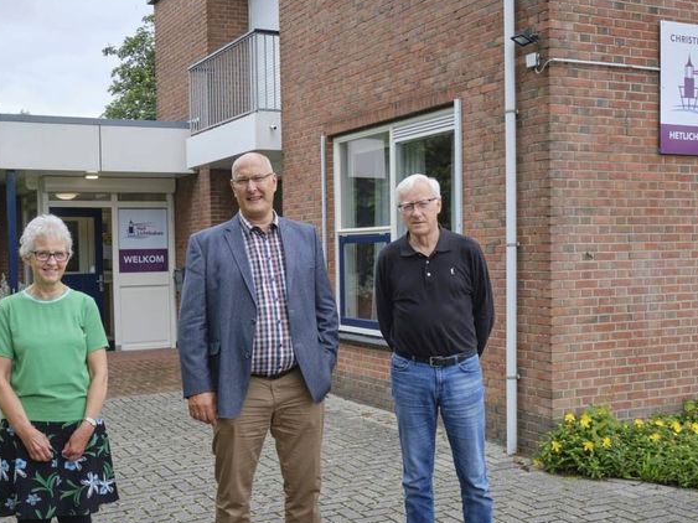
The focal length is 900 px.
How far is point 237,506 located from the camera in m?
3.81

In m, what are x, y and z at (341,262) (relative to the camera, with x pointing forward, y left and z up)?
(9.47, 0.08, -0.01)

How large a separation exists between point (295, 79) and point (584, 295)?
479cm

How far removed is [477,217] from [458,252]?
10.5 ft

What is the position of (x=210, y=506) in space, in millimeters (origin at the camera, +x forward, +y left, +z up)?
(5593, 875, -1539)

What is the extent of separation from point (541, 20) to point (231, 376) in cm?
412

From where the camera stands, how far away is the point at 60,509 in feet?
11.6

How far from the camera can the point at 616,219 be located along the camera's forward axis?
22.4 ft

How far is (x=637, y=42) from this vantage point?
6897 millimetres

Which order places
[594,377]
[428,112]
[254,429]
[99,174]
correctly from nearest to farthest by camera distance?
[254,429] → [594,377] → [428,112] → [99,174]

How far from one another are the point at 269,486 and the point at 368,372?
10.00 feet

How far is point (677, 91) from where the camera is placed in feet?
23.0

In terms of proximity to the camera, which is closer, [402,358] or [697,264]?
[402,358]

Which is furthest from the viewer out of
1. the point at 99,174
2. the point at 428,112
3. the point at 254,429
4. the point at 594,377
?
the point at 99,174

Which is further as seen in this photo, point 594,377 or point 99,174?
point 99,174

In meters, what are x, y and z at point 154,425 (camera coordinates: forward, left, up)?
(8.21, 1.81, -1.52)

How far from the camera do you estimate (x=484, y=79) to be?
724cm

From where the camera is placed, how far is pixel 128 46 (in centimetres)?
3256

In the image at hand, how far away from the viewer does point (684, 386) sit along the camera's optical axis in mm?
7163

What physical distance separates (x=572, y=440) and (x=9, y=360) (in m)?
4.14

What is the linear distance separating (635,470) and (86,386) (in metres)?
4.02

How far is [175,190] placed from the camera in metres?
14.6
